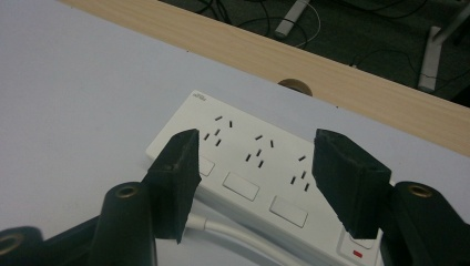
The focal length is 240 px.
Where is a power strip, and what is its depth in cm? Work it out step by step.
Position in the image: (258, 186)
Endpoints: (251, 228), (302, 140)
Span in the image = √((302 − 251)² + (228 − 140)²) = 102 px
True span ≈ 9.3 cm
Depth = focal length × true span ÷ span in the image = 240 × 9.3 ÷ 102 = 21.9 cm
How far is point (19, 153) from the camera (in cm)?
24.2
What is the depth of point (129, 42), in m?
0.323
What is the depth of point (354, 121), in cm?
27.1
